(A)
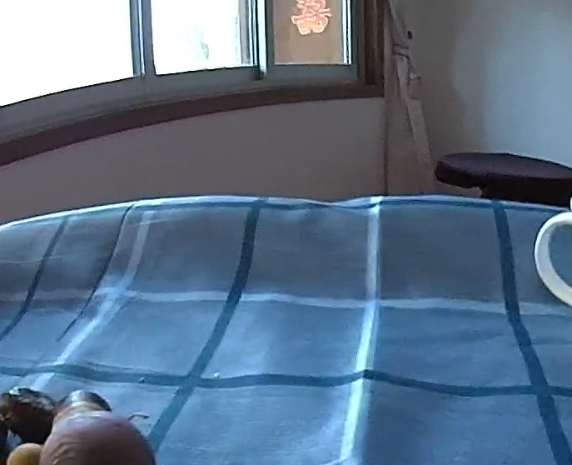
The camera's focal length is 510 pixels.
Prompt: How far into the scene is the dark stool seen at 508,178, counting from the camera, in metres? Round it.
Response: 1.9 m.

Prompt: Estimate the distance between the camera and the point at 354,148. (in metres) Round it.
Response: 2.3 m.

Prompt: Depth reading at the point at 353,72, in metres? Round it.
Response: 2.4 m.

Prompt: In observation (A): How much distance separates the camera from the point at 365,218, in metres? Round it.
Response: 0.4 m.

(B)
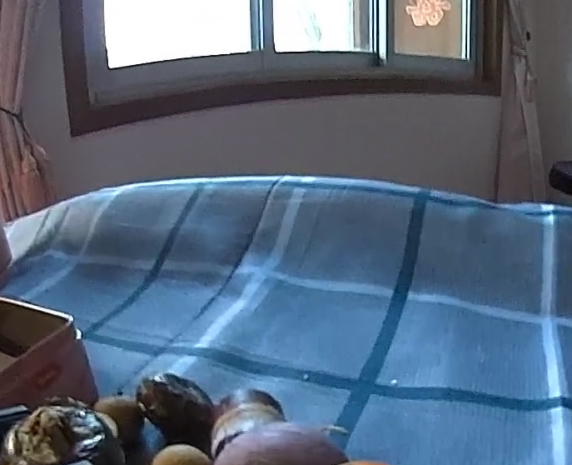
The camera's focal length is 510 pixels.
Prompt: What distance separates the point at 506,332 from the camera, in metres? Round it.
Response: 0.3 m.

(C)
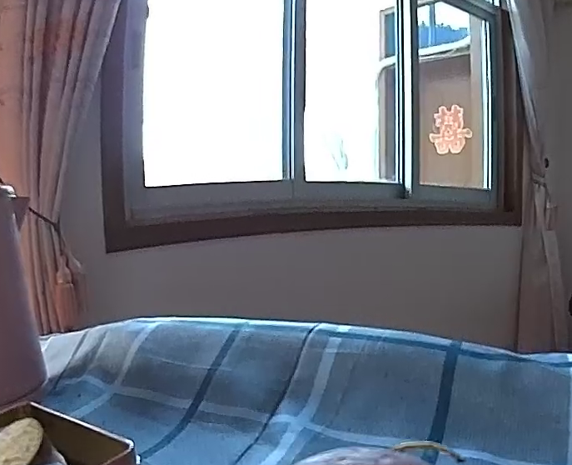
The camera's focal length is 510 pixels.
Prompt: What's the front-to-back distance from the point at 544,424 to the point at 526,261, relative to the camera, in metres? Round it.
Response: 2.0 m.

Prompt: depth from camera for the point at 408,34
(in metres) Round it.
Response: 1.9 m.

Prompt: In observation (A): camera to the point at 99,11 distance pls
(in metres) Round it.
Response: 1.4 m.

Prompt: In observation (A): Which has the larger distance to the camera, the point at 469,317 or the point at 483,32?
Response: The point at 483,32.

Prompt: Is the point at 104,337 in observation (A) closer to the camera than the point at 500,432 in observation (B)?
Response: No.

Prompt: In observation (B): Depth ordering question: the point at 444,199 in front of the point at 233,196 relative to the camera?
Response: Yes.

